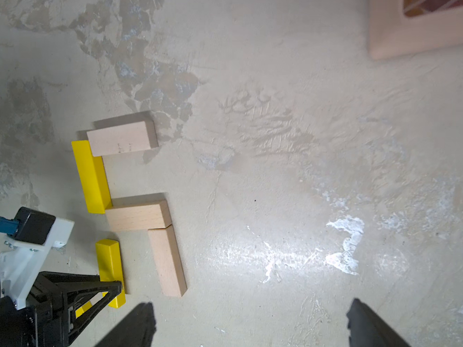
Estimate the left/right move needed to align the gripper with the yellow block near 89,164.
20.5 cm to the left

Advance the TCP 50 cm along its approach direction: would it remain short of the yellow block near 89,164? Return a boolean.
false

